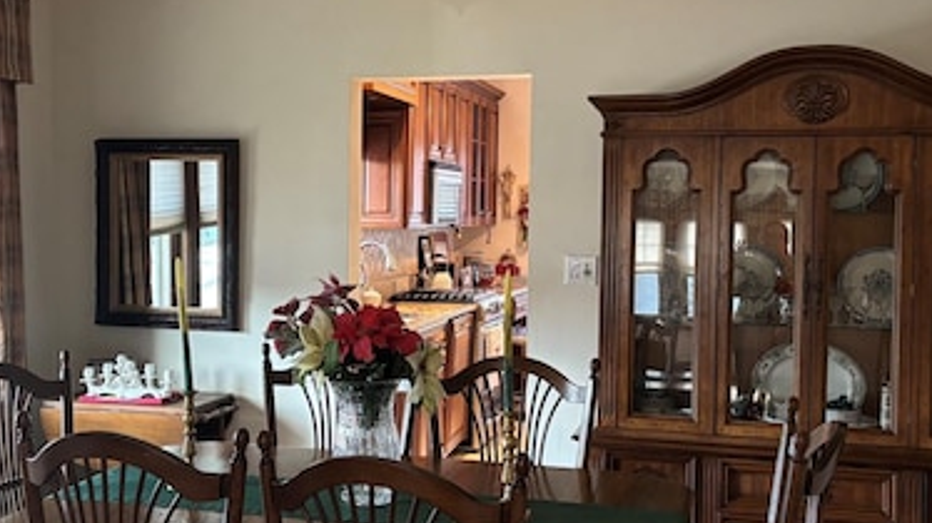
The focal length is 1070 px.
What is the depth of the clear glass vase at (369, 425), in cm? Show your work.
Opposite edges: (369, 380), (369, 457)
True span ~ 18.8 cm
Span in pixels = 457 - 380 = 77 px
Distance from the camera = focal length * true span / span in pixels = 1070 * 18.8 / 77 = 261.2 cm
